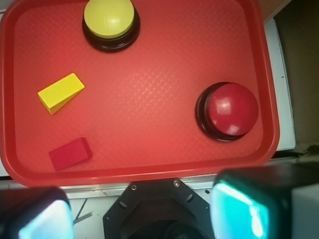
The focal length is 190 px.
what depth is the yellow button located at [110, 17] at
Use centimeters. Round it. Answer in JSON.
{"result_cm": 25}
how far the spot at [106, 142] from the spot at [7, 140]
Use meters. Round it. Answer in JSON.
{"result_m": 0.14}
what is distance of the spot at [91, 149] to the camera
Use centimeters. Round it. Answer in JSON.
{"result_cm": 27}
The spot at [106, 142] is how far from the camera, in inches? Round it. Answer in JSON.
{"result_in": 11}
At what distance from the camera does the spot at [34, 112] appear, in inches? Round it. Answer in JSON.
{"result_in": 10}
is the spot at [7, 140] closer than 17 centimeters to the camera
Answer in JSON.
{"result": false}
